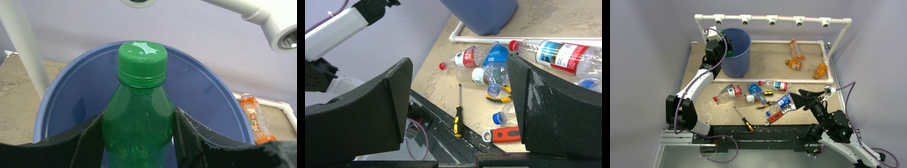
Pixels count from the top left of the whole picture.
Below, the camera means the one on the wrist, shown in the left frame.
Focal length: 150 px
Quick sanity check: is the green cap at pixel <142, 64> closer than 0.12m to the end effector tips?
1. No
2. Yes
2. Yes
